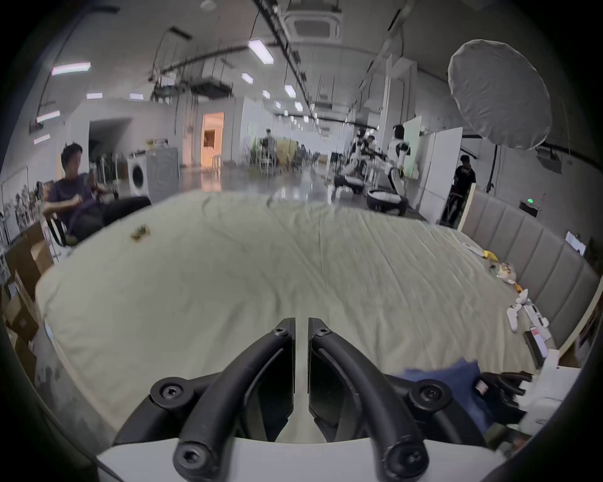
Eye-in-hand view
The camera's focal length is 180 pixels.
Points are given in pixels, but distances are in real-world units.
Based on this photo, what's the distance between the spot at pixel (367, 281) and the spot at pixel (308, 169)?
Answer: 6.74 meters
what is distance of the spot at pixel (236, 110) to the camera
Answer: 5.36 meters
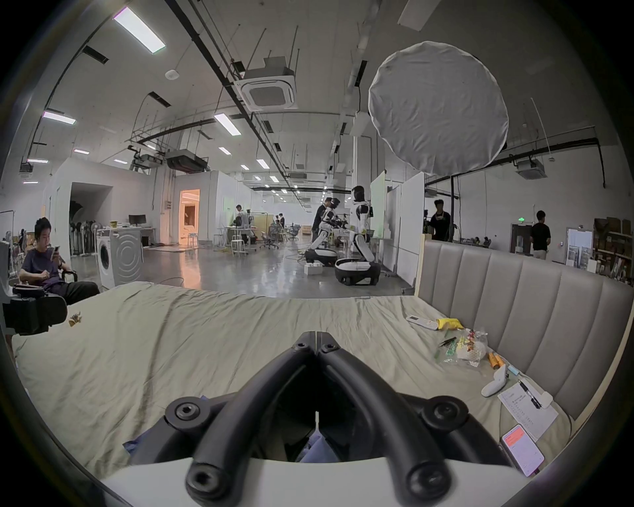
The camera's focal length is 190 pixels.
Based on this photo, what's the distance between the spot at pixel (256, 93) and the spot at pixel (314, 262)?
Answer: 3.44 meters
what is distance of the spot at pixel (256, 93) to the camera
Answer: 2.39 meters
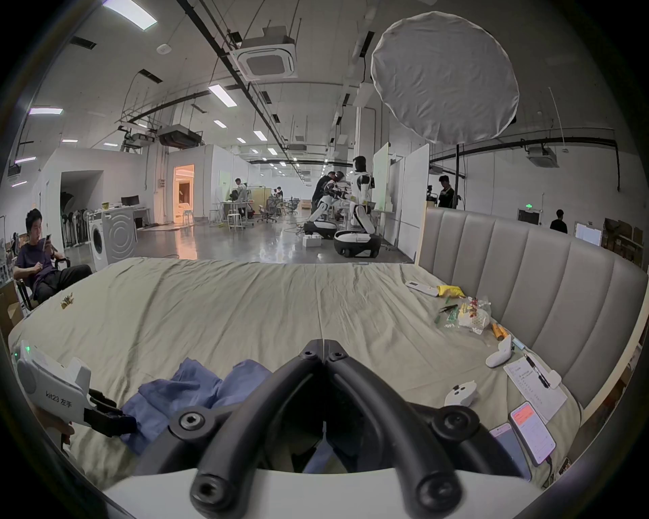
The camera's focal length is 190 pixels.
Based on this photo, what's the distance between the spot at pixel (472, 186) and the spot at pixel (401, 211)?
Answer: 4.30 meters
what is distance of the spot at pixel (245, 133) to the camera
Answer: 6.16 meters
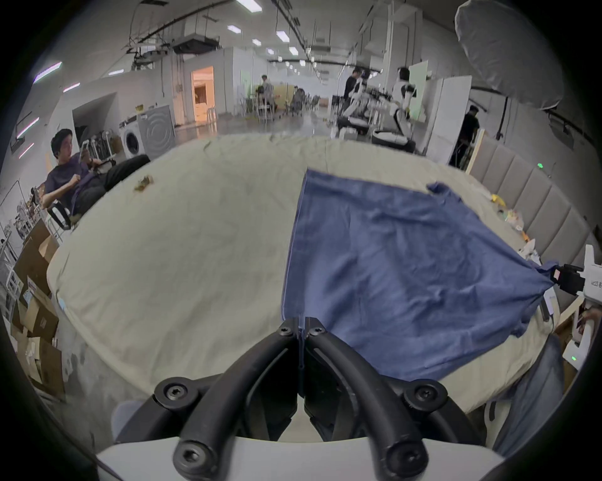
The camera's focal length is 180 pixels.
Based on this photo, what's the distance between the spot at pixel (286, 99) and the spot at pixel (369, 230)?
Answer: 6.97 meters
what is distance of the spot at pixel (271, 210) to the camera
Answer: 0.35 meters
